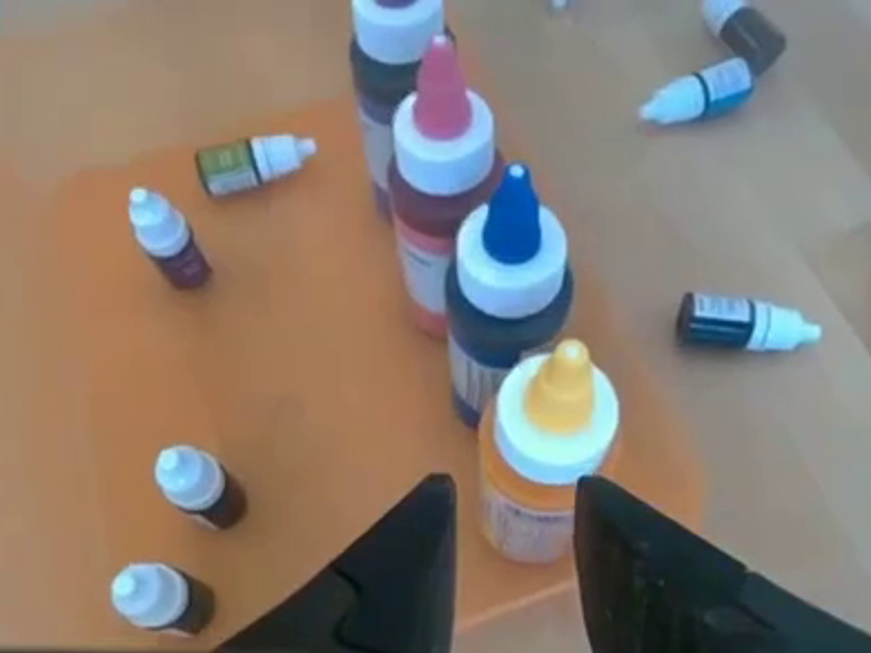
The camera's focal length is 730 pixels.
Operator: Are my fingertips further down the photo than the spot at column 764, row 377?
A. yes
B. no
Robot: A
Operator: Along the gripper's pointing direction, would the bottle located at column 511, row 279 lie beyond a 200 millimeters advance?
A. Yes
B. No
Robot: B
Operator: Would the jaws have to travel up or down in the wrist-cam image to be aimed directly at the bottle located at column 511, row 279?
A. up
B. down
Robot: A
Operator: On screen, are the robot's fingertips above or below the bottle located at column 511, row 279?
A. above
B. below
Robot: B
